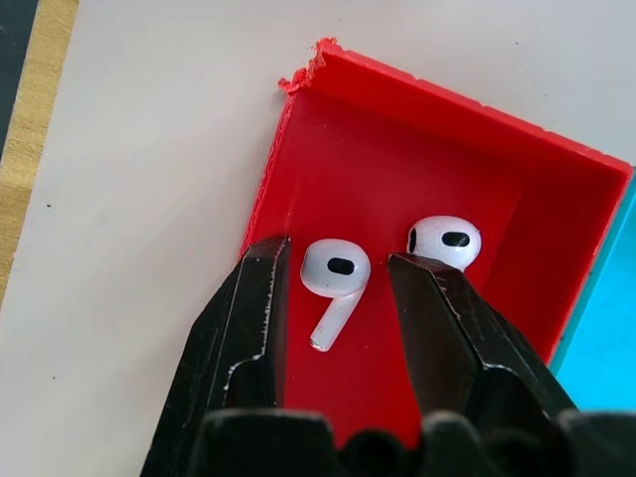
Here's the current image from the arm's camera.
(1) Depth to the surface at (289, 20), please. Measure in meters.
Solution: about 0.104 m
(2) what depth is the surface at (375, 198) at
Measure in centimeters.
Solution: about 10.8 cm
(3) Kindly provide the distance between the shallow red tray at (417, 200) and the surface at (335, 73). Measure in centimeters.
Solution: about 4.4 cm
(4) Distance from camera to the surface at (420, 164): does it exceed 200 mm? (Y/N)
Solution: N
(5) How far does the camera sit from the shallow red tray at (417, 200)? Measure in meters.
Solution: about 0.109 m
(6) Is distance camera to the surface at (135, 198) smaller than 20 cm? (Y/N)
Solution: Y
